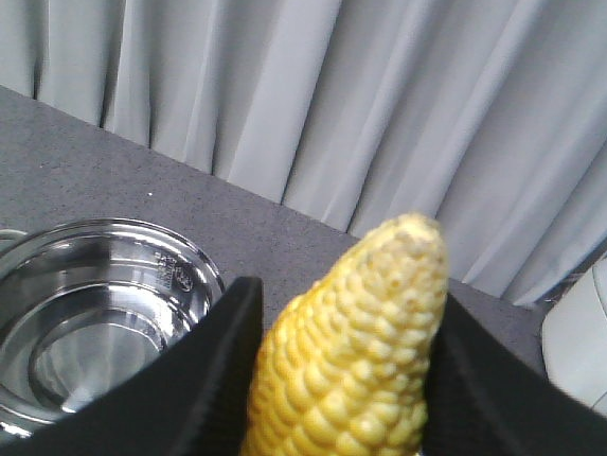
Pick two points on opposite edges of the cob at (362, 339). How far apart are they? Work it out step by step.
Physical size ≈ 3.1 cm
Edge pixels: (274, 326), (429, 350)
Size in pixels = √((429 - 274)² + (350 - 326)²) = 157 px
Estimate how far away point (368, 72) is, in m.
0.76
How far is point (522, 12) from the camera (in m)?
0.64
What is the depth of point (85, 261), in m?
0.58
